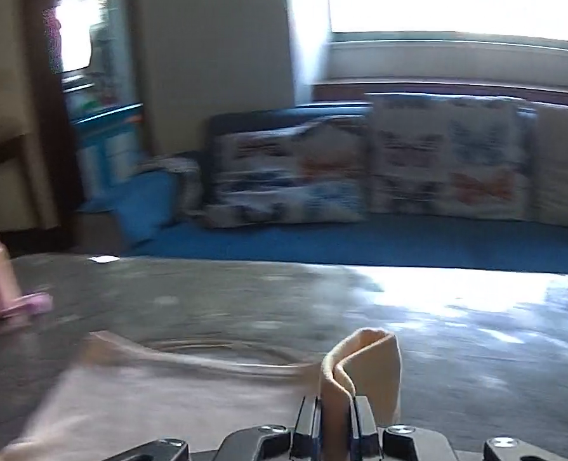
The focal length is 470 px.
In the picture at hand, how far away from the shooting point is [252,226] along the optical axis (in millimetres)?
1720

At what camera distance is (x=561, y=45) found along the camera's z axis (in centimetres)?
214.7

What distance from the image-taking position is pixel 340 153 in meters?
1.807

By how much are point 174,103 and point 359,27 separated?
1154 mm

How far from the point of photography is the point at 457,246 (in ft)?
4.670

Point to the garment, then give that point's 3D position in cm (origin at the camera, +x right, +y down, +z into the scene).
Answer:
(131,395), at (-15.1, 15.4, 42.0)

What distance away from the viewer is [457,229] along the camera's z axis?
1.554 m

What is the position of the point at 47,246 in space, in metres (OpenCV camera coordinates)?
(-1.561, 0.063, 2.837)

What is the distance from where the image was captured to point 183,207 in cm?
186.0

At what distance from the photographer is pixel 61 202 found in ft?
9.004

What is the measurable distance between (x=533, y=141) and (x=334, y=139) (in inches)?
30.35

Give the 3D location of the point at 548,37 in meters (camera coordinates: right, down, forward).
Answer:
(1.438, -1.154, 2.201)

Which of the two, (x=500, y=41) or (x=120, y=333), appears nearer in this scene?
(x=120, y=333)

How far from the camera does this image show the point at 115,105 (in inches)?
159.49

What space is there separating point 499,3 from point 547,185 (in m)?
1.335

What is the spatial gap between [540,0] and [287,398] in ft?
8.837

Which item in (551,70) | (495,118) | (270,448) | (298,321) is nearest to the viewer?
(270,448)

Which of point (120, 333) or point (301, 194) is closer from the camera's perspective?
point (120, 333)
